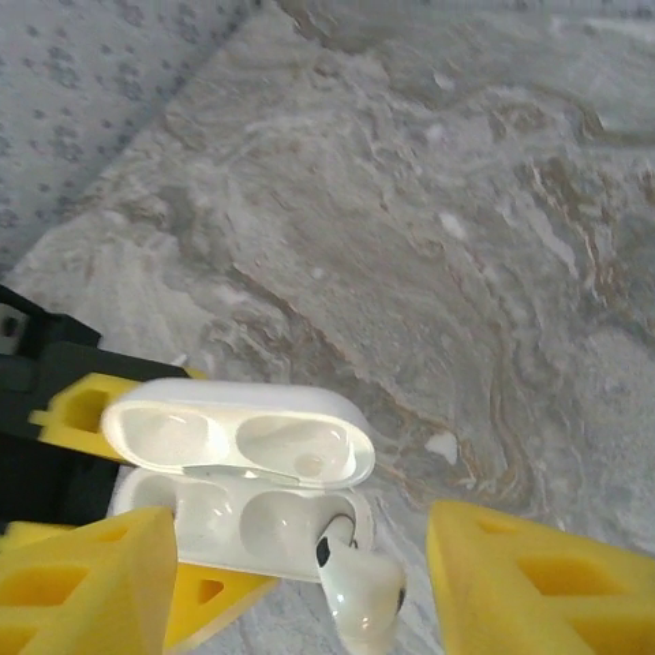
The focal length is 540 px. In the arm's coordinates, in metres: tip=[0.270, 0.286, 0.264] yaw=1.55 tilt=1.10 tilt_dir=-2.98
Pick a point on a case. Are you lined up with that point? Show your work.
Case: pixel (253, 512)
Going straight down, the gripper lands at: (331, 549)
Error right in the image ~ -0.016 m
Error up in the image ~ 0.009 m
Image right, in the arm's axes = (cos(yaw), sin(yaw)) = (cos(1.55), sin(1.55)) = (0.021, 1.000)
Image up, in the arm's axes = (-sin(yaw), cos(yaw)) = (-1.000, 0.021)
Move = error right * image right + error up * image up = -0.016 * (0.021, 1.000) + 0.009 * (-1.000, 0.021) = (-0.009, -0.016) m
Target = tip + move = (0.270, 0.286) + (-0.009, -0.016) = (0.261, 0.270) m
Length of the move = sqrt((-0.009)**2 + (-0.016)**2) = 0.018 m
Lined up (within 0.02 m)? 0.018 < 0.02, so yes
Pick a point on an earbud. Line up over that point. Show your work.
Earbud: pixel (362, 594)
Going straight down, the gripper lands at: (331, 549)
Error right in the image ~ 0.005 m
Error up in the image ~ -0.008 m
Image right, in the arm's axes = (cos(yaw), sin(yaw)) = (cos(1.55), sin(1.55)) = (0.021, 1.000)
Image up, in the arm's axes = (-sin(yaw), cos(yaw)) = (-1.000, 0.021)
Move = error right * image right + error up * image up = 0.005 * (0.021, 1.000) + (-0.008) * (-1.000, 0.021) = (0.008, 0.005) m
Target = tip + move = (0.270, 0.286) + (0.008, 0.005) = (0.278, 0.291) m
Length of the move = sqrt(0.008**2 + 0.005**2) = 0.009 m
Lined up to begin with (within 0.02 m)? 0.009 < 0.02, so yes
